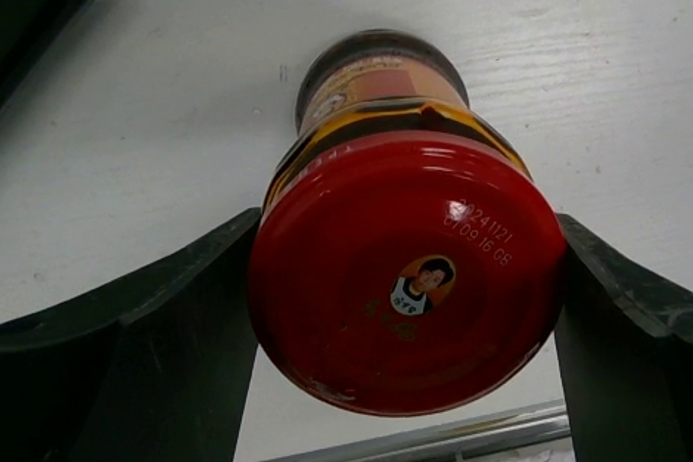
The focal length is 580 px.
The camera sees the red cap at a depth of 11.5 cm.
The physical width of the red cap comes out to 6.2 cm.
